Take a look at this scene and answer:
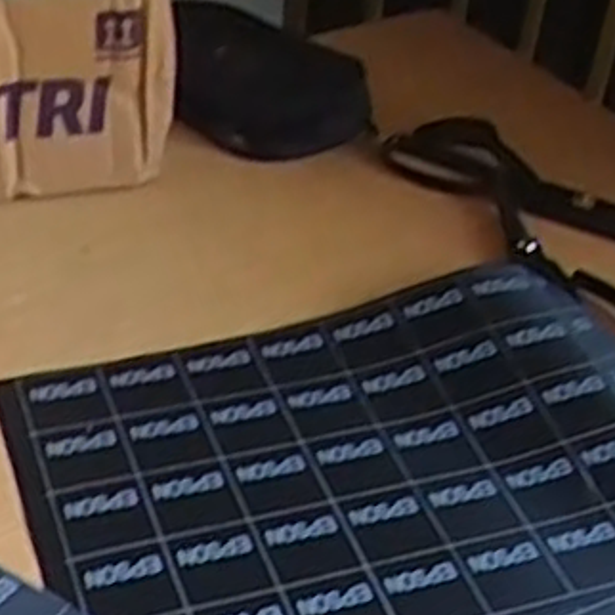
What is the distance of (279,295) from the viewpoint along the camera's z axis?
0.634 meters

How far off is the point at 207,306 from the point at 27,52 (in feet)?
0.560

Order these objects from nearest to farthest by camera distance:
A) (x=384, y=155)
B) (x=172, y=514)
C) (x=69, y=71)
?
1. (x=172, y=514)
2. (x=69, y=71)
3. (x=384, y=155)

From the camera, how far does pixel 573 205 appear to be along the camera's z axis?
71.2cm

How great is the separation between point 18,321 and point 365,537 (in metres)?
0.225

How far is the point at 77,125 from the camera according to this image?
26.64 inches

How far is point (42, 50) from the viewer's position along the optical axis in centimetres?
64.2

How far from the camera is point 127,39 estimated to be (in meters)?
0.650

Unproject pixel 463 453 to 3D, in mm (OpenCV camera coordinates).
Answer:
(74, 70, 541)

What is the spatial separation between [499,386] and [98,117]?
0.936ft

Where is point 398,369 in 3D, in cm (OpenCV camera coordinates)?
(4.6, 3.2, 58.3)

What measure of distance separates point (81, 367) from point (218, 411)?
77mm

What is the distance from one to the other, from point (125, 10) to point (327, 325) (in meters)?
0.203

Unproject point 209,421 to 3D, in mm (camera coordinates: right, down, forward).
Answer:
(-48, 55, 548)

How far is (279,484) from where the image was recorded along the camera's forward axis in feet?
1.705

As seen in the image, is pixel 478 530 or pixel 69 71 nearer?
pixel 478 530

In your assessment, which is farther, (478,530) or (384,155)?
(384,155)

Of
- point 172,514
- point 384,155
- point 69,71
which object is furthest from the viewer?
point 384,155

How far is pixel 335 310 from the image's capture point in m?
0.623

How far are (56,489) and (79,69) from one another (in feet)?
0.862

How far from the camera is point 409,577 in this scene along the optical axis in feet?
1.572

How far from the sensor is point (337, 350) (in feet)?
1.954

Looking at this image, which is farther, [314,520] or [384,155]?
[384,155]
